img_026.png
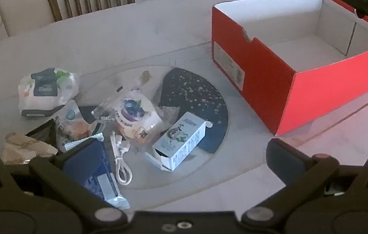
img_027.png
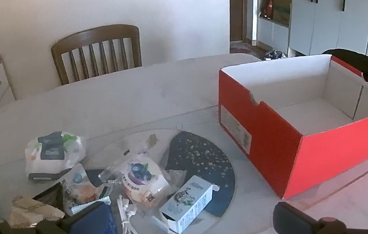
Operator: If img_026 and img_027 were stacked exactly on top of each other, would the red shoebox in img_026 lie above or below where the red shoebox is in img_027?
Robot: above
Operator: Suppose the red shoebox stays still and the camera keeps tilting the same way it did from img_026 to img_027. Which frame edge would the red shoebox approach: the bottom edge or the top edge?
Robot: the bottom edge
